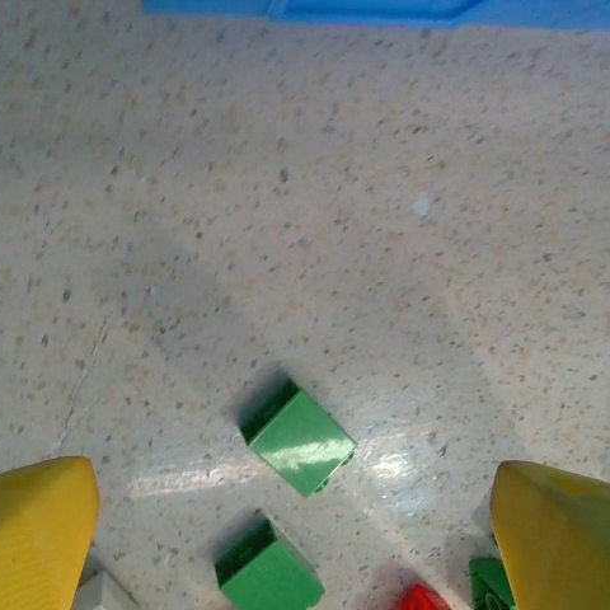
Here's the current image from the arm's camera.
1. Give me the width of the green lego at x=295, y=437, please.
Something like 4.1 centimeters.
